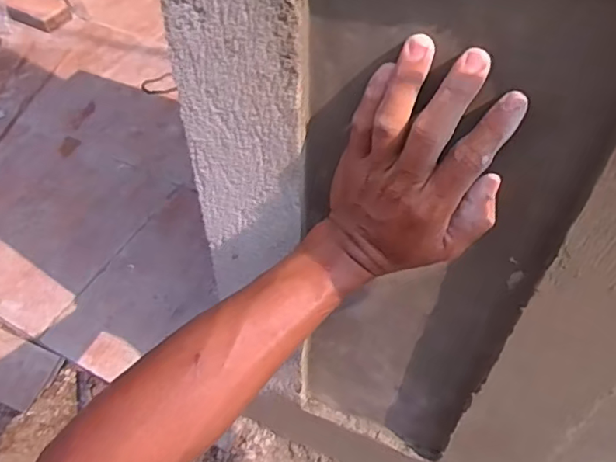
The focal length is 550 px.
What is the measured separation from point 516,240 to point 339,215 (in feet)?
0.402

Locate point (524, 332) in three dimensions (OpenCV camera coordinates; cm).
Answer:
(16.4, 7.8, 41.6)

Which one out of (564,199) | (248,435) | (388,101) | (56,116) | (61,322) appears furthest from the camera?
(56,116)

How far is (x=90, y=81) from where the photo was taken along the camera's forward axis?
1264 millimetres

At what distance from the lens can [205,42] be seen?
0.342 m

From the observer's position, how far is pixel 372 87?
1.062 ft

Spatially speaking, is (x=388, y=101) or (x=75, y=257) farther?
(x=75, y=257)

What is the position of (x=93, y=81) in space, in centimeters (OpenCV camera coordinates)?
(-49.3, -34.3, 126.1)

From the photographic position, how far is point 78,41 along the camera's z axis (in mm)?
1357

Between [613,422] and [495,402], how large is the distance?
0.321 feet

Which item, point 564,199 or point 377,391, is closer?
point 564,199

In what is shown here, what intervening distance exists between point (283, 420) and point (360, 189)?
1.716 ft

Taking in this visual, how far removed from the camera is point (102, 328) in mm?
886

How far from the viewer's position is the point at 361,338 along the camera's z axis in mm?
539

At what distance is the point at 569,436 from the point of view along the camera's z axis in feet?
1.638

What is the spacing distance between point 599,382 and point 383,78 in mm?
298

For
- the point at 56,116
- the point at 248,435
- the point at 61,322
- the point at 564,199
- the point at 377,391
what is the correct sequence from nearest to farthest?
the point at 564,199
the point at 377,391
the point at 248,435
the point at 61,322
the point at 56,116

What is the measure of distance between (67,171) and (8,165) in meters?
0.129

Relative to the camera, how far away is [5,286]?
3.018ft

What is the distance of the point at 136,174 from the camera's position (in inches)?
42.58

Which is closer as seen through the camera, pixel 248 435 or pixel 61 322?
pixel 248 435

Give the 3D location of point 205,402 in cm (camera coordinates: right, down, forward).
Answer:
(-6.5, 10.9, 34.2)

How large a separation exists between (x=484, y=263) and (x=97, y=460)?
0.287m
